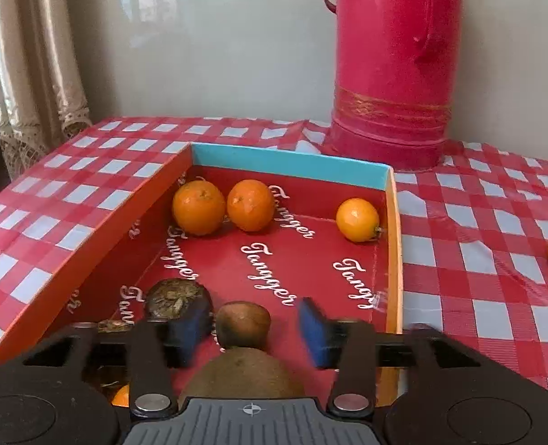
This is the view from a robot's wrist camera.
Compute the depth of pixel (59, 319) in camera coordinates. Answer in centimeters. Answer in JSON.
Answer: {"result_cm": 14.9}
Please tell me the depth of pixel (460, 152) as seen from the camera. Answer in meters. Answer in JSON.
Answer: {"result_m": 0.394}
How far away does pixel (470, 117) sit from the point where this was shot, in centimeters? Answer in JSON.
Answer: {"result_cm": 42.8}
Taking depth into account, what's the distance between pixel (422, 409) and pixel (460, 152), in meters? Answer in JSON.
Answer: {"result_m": 0.423}
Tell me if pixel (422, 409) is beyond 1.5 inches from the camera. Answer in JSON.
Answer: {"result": true}
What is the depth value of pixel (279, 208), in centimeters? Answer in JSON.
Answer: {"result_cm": 28.6}
